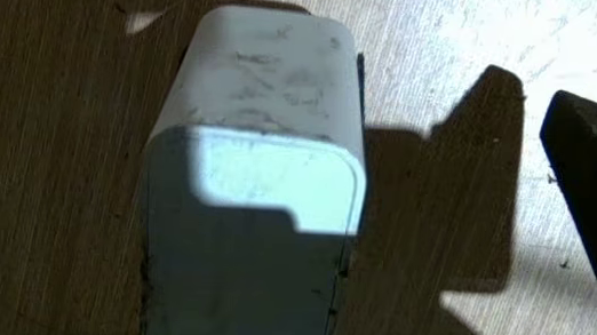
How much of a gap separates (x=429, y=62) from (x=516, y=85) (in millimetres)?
17

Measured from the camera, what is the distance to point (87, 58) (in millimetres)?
154

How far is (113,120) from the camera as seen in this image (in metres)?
0.156

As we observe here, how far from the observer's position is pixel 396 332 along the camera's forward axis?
0.160m

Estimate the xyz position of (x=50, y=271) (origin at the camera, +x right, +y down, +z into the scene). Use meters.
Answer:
(-0.055, 0.023, 0.161)

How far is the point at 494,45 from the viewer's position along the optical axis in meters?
0.151

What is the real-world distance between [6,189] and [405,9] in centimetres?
9.3

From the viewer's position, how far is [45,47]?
154 millimetres

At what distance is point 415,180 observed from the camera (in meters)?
0.155

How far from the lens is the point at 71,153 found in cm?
15.7

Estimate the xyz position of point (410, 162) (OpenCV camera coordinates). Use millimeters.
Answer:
(22, -1, 154)

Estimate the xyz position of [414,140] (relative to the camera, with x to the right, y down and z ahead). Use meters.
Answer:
(0.023, -0.006, 0.154)

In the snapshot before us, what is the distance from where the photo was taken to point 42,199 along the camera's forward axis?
15.9cm

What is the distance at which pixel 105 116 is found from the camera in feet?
0.510

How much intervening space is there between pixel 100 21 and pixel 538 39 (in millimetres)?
88

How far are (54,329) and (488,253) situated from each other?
95mm
